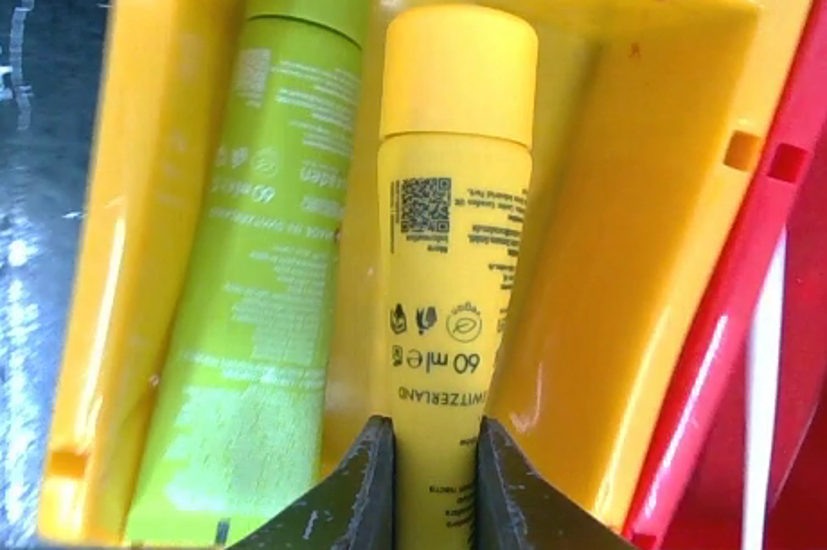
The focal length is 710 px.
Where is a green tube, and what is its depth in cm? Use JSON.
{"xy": [270, 230], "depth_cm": 16.1}
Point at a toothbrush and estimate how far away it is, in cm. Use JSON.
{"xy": [763, 383], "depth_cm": 21.1}
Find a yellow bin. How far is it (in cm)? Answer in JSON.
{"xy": [639, 177], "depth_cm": 16.4}
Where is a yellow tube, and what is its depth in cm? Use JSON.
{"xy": [450, 195], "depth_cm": 12.0}
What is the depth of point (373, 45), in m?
0.19
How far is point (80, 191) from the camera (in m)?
0.19
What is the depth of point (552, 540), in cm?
8.3
